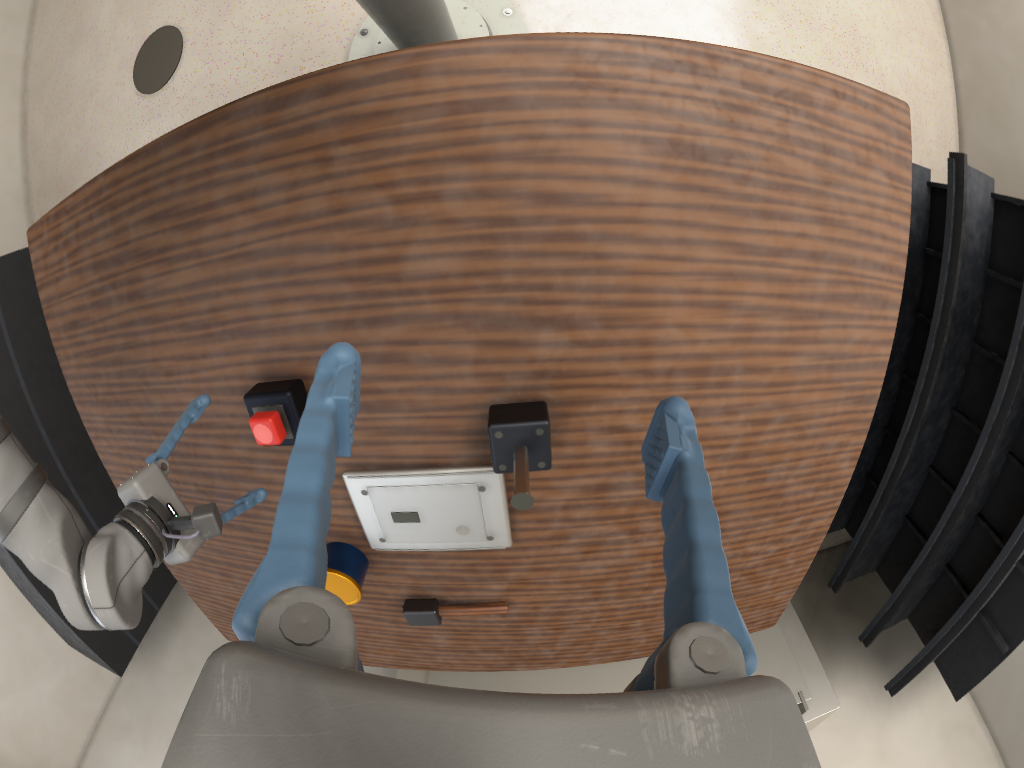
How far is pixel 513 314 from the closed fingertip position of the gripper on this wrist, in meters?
0.36

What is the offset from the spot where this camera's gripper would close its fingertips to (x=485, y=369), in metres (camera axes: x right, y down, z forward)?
(-0.034, -0.027, 0.380)

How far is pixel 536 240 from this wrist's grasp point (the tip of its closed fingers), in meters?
0.36

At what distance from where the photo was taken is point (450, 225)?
475mm

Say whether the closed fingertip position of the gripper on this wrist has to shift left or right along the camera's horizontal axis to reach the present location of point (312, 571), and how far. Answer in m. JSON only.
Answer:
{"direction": "left", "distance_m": 0.039}

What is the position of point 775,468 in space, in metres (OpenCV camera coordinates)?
(0.471, 0.151, 0.641)

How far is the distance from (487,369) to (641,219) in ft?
0.91

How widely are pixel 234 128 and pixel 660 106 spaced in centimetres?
54.7

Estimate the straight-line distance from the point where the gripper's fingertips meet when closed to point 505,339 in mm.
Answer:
368

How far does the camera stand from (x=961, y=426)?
0.86 metres

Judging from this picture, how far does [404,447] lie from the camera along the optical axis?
612mm

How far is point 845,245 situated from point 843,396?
0.27 metres

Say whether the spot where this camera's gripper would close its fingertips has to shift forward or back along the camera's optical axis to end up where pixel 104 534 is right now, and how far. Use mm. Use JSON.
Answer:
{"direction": "forward", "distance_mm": 45}

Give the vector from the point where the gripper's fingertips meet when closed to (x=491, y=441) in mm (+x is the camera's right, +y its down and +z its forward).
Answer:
(-25, 66, 359)

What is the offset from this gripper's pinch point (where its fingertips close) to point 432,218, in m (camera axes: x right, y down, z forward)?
(-0.094, -0.205, 0.294)

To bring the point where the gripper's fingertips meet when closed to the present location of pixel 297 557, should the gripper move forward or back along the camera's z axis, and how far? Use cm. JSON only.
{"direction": "back", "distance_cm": 10.3}

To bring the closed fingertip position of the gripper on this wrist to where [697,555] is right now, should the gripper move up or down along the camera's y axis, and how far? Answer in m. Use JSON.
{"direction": "down", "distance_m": 0.037}

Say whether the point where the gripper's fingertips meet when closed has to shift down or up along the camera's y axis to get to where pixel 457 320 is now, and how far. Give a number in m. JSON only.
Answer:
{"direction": "up", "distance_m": 0.088}

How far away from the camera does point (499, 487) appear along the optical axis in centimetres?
62.5

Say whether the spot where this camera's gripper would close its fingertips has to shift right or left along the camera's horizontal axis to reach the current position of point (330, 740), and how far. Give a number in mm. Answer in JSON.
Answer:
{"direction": "left", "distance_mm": 21}
